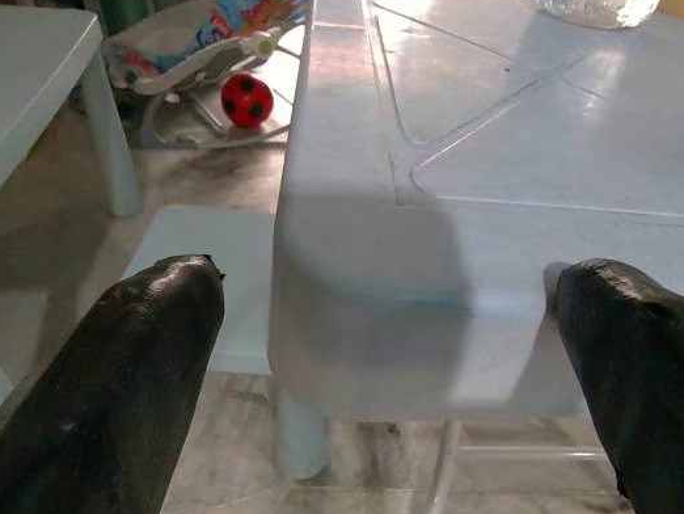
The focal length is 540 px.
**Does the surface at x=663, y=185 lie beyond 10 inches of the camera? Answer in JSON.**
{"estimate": false}

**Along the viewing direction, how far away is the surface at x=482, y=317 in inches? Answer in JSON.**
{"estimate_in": 4.1}

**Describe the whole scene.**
Two dark gripper fingers reach in from the bottom corners near the edge of a pale plastic table with a moulded line pattern on top. Other pale plastic furniture stands on the floor to the left. In the background there is a red ball with dark spots beside a framed seat with colourful fabric.

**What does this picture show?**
It shows a gripper's view of the corner of a pale plastic table, with other furniture and a spotted ball on the floor beyond it.

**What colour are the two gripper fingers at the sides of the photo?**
The two gripper fingers are black.

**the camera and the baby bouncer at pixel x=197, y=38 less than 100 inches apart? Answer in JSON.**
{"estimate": true}

